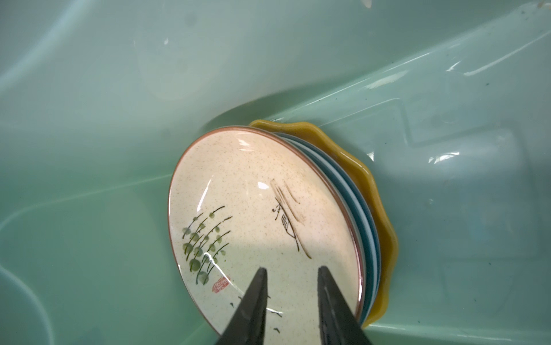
distance point (84, 159) to point (198, 299) (mm): 143
camera depth of point (84, 159) (mm): 140
closer to viewer point (198, 299) vs point (300, 176): point (300, 176)
point (385, 88) camera depth (mm): 144
